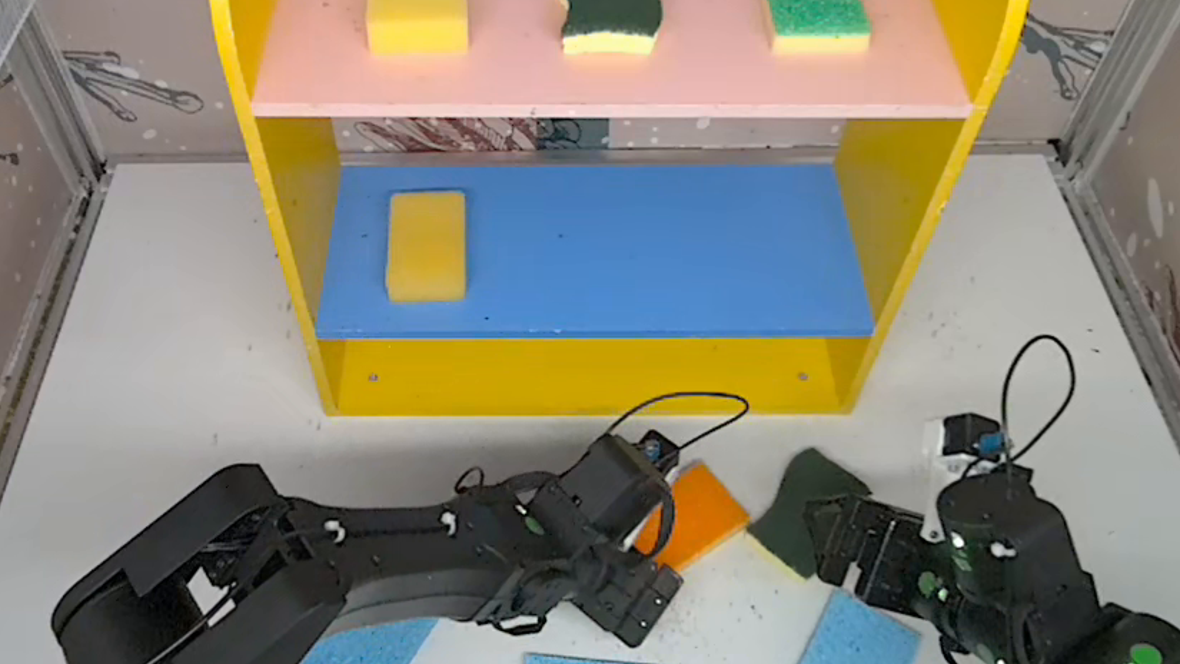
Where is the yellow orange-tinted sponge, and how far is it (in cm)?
(425, 229), 94.6 cm
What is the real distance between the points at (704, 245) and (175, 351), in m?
0.55
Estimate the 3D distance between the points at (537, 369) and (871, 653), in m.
0.39
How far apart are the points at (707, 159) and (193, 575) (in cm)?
88.2
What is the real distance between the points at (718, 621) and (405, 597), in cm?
42.2
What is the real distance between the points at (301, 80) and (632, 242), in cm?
37.2
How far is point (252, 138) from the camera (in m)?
0.73
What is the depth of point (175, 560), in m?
0.49
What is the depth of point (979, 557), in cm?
61.2
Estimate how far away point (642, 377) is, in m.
1.03
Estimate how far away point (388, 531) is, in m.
0.56
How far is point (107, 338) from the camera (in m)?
1.08
